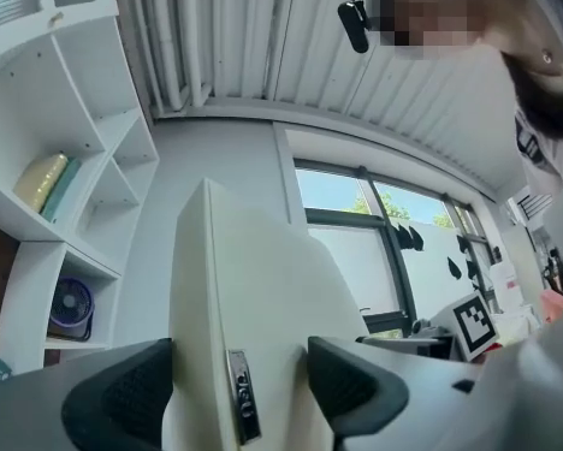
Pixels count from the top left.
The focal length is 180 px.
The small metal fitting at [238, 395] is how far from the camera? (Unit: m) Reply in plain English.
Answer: The depth of the small metal fitting at [238, 395] is 0.048 meters.
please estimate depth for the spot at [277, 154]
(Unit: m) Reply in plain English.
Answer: The scene depth at the spot at [277, 154] is 1.432 meters.
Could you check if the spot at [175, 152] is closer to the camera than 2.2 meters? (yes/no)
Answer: Yes
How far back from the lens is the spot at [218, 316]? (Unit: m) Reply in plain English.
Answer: The spot at [218, 316] appears at a camera distance of 0.065 meters.
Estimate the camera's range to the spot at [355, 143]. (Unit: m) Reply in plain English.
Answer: From the lens, the spot at [355, 143] is about 1.901 meters away.
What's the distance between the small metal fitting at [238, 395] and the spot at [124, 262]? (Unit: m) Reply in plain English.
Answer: The small metal fitting at [238, 395] and the spot at [124, 262] sit about 0.759 meters from each other.
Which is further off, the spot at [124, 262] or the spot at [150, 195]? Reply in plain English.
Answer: Of the spot at [124, 262] and the spot at [150, 195], the one with the larger depth is the spot at [150, 195].
